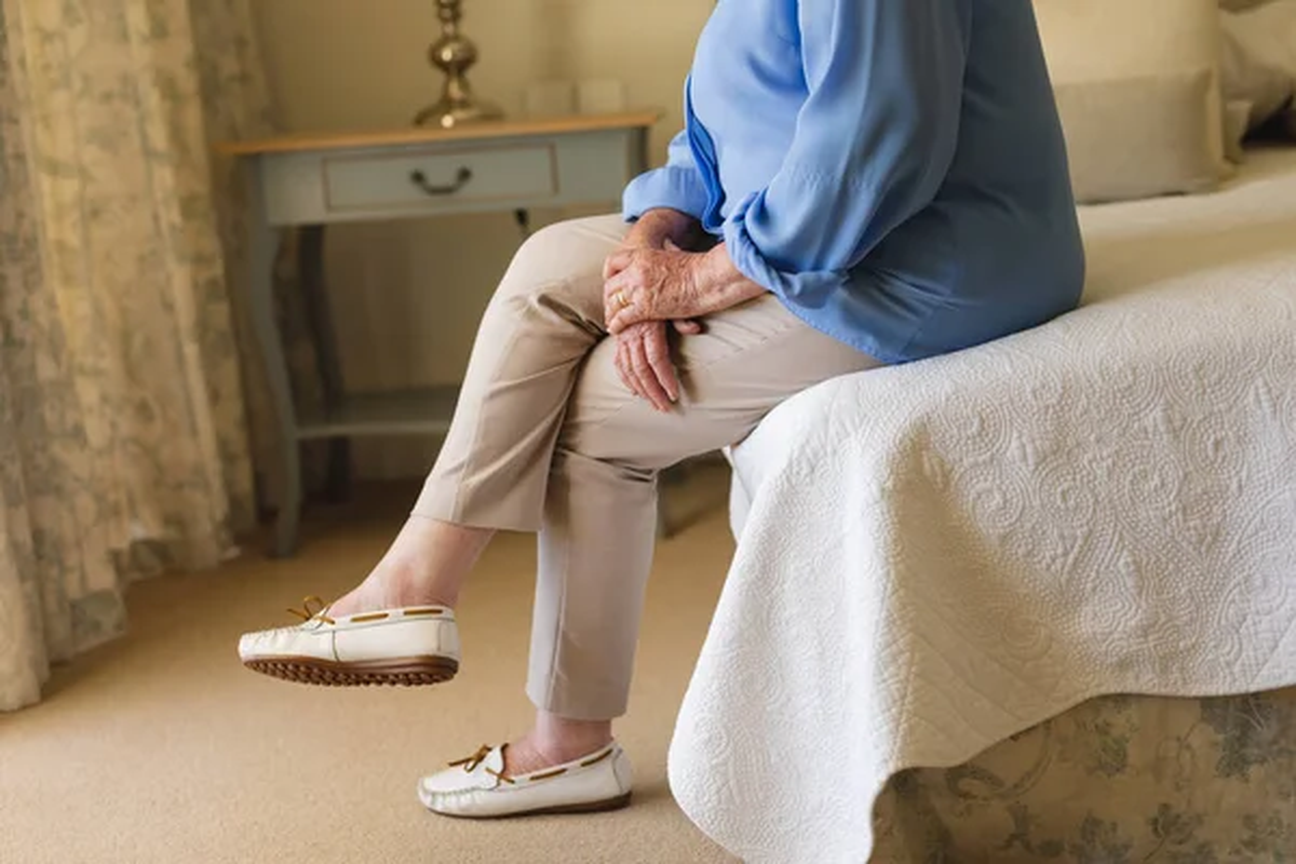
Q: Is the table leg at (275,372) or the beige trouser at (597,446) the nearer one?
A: The beige trouser.
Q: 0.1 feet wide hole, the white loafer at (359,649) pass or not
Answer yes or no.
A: No.
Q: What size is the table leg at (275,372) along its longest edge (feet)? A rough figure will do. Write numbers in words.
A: Two feet.
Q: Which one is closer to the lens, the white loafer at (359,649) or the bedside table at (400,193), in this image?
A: The white loafer.
